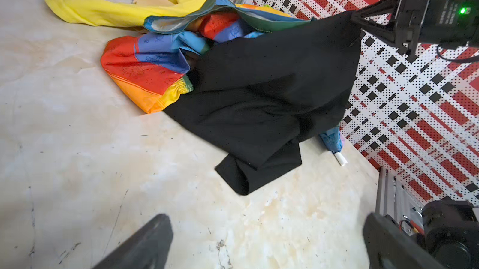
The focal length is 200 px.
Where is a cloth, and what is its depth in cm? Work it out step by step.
Position in the image: (271, 88)
Opposite edges: (212, 144), (353, 21)
Size in the image = √((353 - 212)² + (144 - 21)²) = 187 px
Actual size ≈ 29.5 cm
Distance = focal length × actual size / size in the image = 200 × 29.5 / 187 = 31.6 cm
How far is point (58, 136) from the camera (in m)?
0.22
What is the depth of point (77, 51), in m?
0.30
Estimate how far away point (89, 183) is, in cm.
20.5
